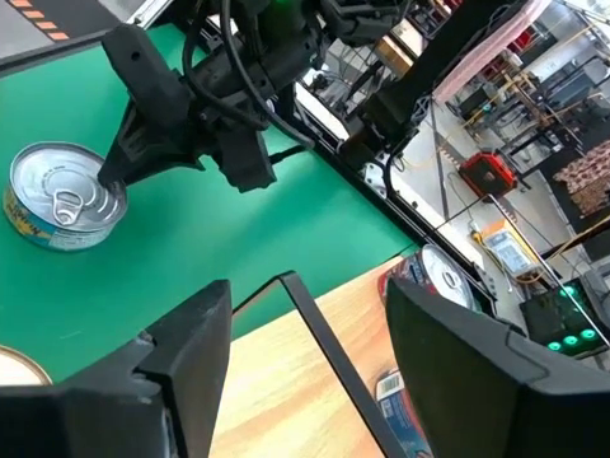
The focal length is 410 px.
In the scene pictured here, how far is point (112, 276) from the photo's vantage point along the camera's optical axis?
0.318 meters

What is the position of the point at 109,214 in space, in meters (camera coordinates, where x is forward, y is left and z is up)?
(0.315, 0.155, 0.011)

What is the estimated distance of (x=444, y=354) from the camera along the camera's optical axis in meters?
0.081

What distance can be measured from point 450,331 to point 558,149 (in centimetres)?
502.7

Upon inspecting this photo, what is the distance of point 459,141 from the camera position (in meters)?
4.391

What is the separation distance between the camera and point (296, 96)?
721 mm

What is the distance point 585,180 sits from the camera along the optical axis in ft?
13.373

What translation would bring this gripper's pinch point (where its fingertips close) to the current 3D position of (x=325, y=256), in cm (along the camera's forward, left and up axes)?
(43.3, -2.5, -1.6)

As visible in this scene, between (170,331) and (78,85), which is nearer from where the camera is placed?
(170,331)

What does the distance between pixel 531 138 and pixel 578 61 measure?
76.7 centimetres

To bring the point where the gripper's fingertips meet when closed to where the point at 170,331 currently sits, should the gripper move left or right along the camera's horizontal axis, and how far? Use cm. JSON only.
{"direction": "left", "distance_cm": 2.4}

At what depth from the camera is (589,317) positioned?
3.138 m

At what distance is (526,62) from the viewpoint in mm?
4338

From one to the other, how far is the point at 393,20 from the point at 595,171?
4538 mm

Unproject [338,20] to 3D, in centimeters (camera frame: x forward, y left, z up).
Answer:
(29.7, -2.3, 14.7)

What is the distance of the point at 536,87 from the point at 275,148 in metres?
4.588

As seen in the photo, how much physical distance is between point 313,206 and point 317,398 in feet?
1.021

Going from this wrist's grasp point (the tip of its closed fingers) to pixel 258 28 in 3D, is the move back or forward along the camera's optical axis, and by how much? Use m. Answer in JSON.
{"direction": "forward", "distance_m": 0.170}

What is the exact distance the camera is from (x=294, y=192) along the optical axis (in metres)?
0.582

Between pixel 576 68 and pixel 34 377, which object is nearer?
pixel 34 377

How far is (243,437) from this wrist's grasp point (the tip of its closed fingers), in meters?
0.202

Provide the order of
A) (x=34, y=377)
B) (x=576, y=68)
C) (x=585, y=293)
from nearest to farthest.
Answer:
1. (x=34, y=377)
2. (x=585, y=293)
3. (x=576, y=68)

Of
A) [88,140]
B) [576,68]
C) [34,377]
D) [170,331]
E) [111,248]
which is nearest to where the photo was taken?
[170,331]

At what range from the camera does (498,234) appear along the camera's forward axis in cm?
361.1

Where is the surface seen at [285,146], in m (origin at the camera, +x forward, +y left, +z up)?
(0.640, 0.032, 0.126)

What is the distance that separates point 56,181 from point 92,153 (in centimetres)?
4.3
